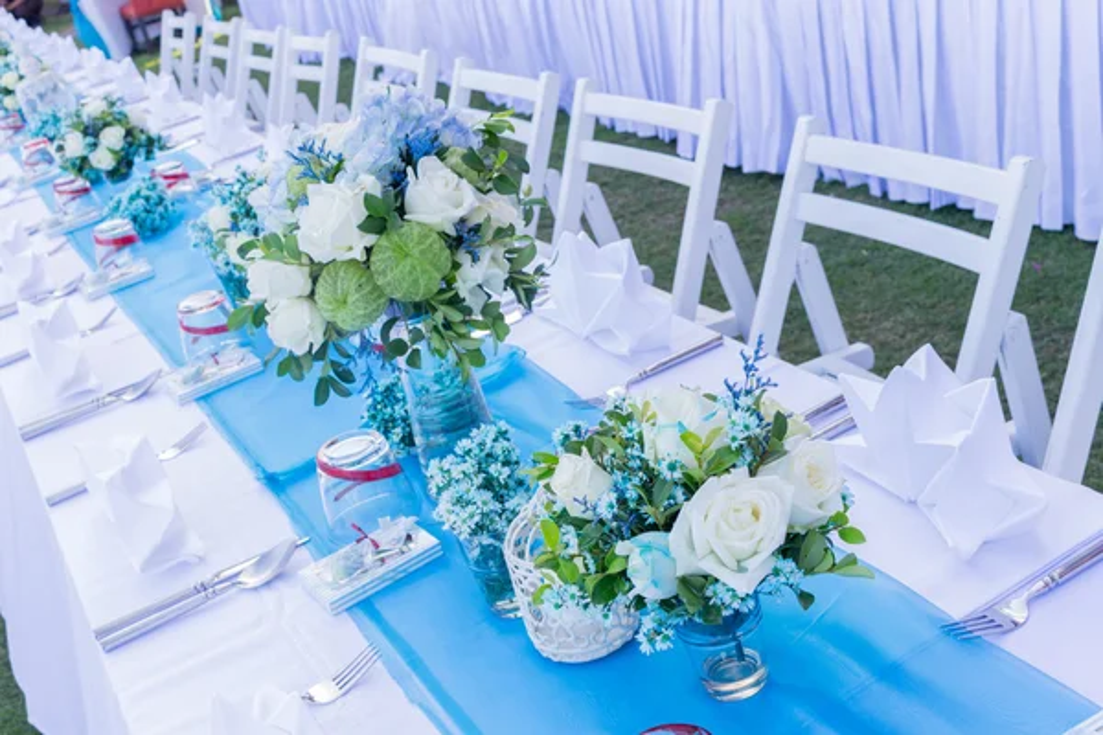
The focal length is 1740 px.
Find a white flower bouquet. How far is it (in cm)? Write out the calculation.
Location: (692, 508)
Edge pixels: (541, 522), (846, 493)
Size in pixels = sqrt((846 - 541)^2 + (522 - 493)^2) = 306 px
Physical size ≈ 19.9 cm
Distance = focal length * physical size / size in pixels = 1740 * 19.9 / 306 = 113.2 cm
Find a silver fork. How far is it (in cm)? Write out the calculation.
Location: (160, 456)
Edge pixels: (46, 504), (206, 427)
Size in pixels = sqrt((206 - 46)^2 + (504 - 427)^2) = 178 px
Physical size ≈ 17.8 cm
Distance = focal length * physical size / size in pixels = 1740 * 17.8 / 178 = 174.0 cm
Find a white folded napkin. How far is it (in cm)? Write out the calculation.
Location: (940, 451)
Edge pixels: (841, 375), (1024, 530)
Size in pixels = sqrt((1024 - 841)^2 + (530 - 375)^2) = 240 px
Physical size ≈ 18.9 cm
Distance = focal length * physical size / size in pixels = 1740 * 18.9 / 240 = 137.0 cm
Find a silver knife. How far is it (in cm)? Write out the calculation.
Location: (181, 596)
Edge pixels: (96, 636), (309, 537)
Size in pixels = sqrt((309 - 96)^2 + (636 - 537)^2) = 235 px
Physical size ≈ 19.8 cm
Distance = focal length * physical size / size in pixels = 1740 * 19.8 / 235 = 146.6 cm
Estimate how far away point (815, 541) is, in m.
1.127
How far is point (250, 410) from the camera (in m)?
1.794
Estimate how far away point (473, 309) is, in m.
1.409
